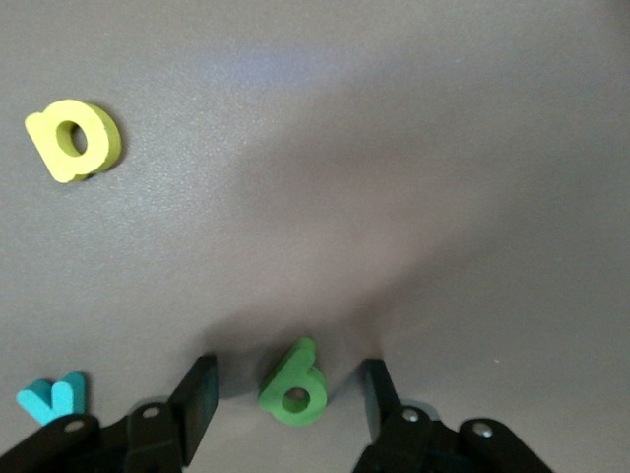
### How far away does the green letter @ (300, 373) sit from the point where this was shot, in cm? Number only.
14.5

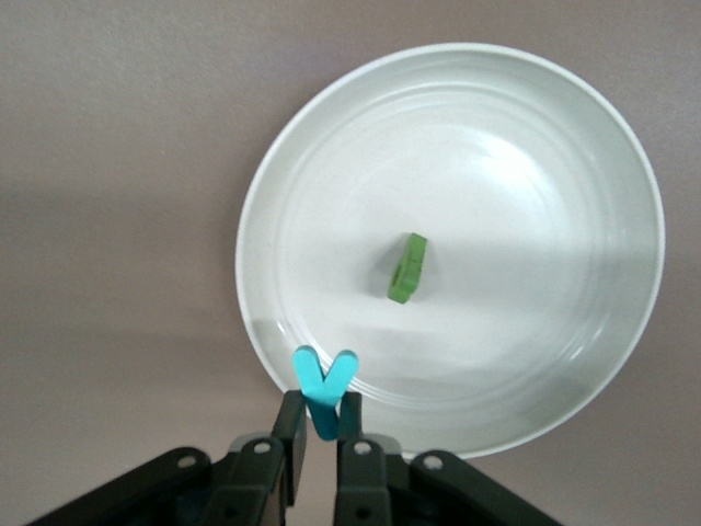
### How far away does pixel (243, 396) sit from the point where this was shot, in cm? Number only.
23.8

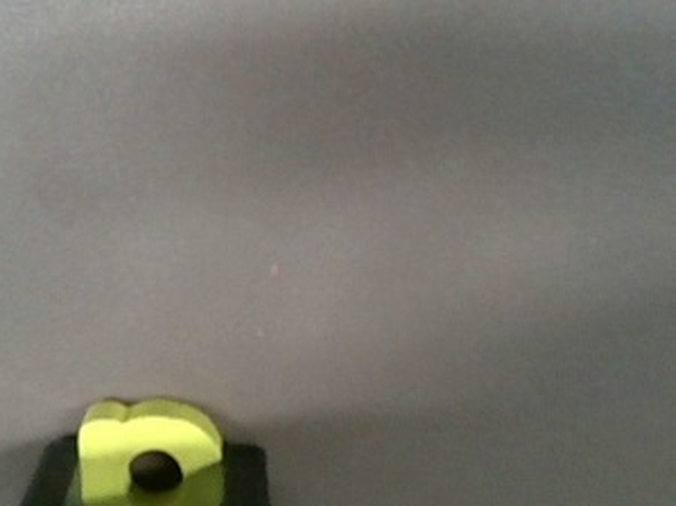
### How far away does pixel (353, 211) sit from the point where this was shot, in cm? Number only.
14.9

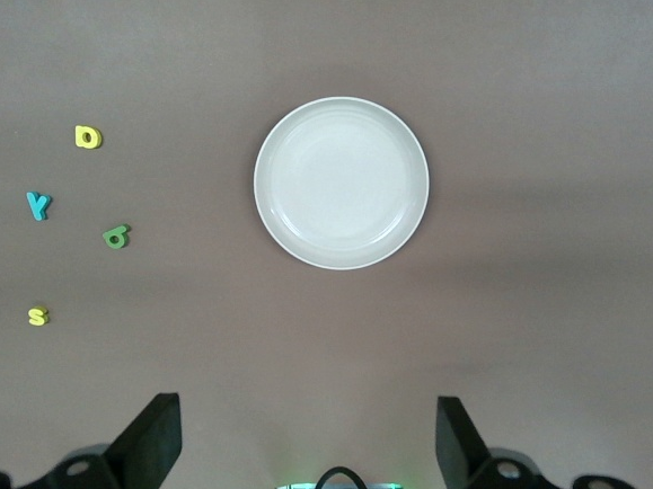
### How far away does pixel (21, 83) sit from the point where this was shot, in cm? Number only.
49.5

